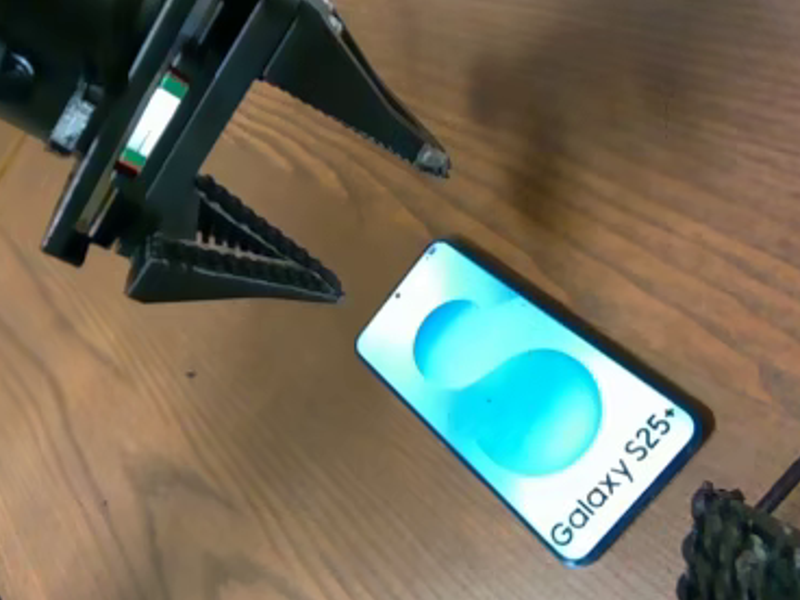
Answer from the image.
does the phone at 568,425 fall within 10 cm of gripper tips No.
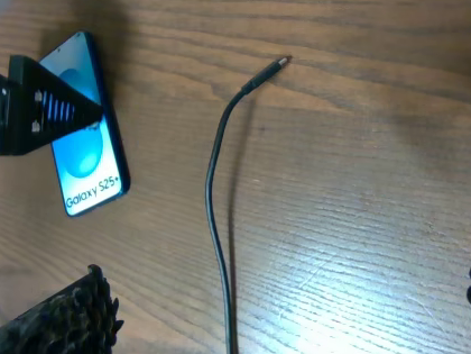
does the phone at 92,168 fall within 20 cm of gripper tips No.
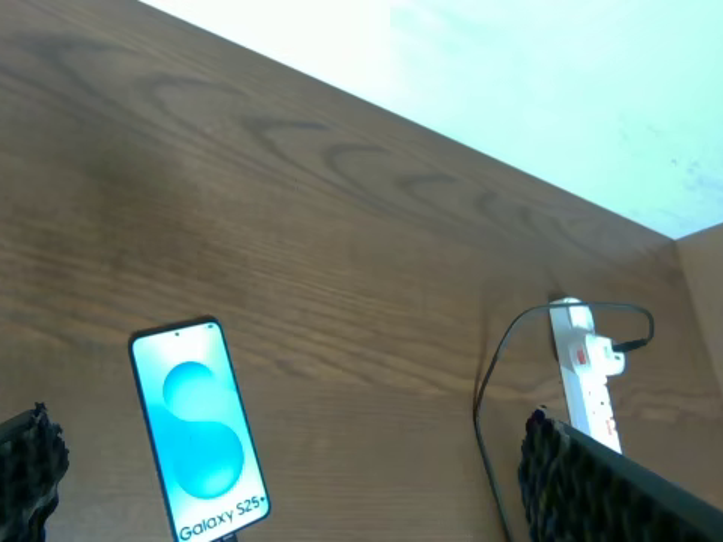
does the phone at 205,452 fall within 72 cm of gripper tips Yes.
